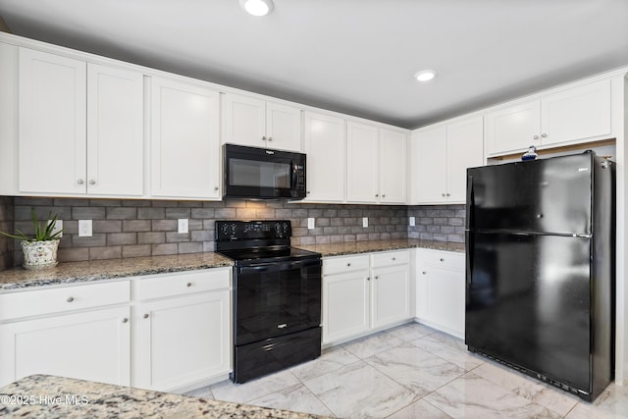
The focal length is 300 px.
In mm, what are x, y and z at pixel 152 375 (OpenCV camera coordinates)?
(-1026, 1054, 1876)

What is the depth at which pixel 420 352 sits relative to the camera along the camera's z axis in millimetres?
2631

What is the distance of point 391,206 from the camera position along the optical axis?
3.87 metres

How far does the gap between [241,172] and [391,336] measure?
7.13 feet

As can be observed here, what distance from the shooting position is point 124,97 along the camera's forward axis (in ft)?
6.57

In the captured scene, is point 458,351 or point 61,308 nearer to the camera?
point 61,308

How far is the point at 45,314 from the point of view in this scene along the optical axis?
1589 mm

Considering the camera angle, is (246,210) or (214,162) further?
(246,210)

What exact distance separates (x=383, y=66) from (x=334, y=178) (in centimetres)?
110

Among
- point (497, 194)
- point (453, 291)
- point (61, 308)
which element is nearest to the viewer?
point (61, 308)

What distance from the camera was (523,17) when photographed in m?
1.70

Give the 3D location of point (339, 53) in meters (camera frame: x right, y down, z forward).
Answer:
(0.18, -1.11, 2.11)

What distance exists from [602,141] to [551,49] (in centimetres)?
83

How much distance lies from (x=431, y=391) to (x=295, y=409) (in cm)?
96

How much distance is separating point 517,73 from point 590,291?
5.54ft

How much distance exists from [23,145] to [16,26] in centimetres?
76

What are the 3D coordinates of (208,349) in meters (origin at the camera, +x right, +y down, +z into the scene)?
(-0.73, 0.98, 2.05)

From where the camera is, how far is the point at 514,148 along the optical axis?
2641mm

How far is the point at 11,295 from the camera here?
4.98 ft

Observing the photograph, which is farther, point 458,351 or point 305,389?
point 458,351

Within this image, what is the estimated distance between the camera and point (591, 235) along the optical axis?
189cm

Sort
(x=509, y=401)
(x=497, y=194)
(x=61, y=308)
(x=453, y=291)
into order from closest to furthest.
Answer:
(x=61, y=308)
(x=509, y=401)
(x=497, y=194)
(x=453, y=291)

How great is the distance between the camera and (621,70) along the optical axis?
6.73 ft
